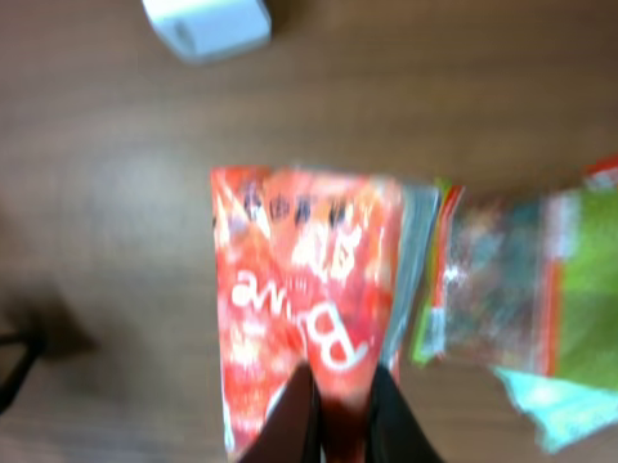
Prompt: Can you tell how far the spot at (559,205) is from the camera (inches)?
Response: Approximately 10.3 inches

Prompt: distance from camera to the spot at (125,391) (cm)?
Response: Approximately 39.2 centimetres

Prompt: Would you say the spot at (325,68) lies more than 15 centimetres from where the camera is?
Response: Yes

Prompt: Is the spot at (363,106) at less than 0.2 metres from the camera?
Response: No

